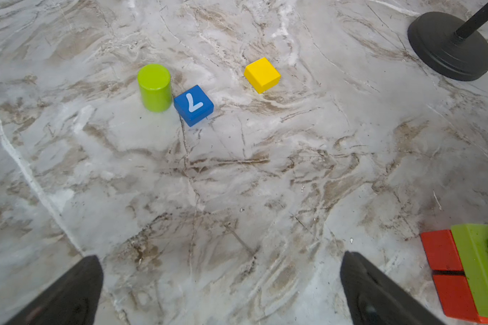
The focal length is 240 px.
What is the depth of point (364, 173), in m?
0.25
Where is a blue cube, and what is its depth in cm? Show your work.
Location: (192, 102)
Opposite edges: (180, 114), (207, 96)
Span in the image = √((207 − 180)² + (114 − 96)²) = 32 px
True span ≈ 3.3 cm
Depth = focal length × true span ÷ span in the image = 240 × 3.3 ÷ 32 = 24.8 cm
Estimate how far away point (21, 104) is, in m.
0.24
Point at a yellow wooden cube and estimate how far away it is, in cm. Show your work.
Location: (262, 75)
Opposite edges: (252, 62), (271, 87)
Span in the image = √((271 − 252)² + (87 − 62)²) = 31 px
True span ≈ 3.4 cm
Depth = focal length × true span ÷ span in the image = 240 × 3.4 ÷ 31 = 26.3 cm
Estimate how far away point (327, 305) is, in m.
0.20
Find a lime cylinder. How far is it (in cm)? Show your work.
Location: (154, 75)
Opposite edges: (153, 64), (156, 111)
Span in the image = √((156 − 153)² + (111 − 64)²) = 47 px
True span ≈ 4.3 cm
Depth = focal length × true span ÷ span in the image = 240 × 4.3 ÷ 47 = 22.0 cm
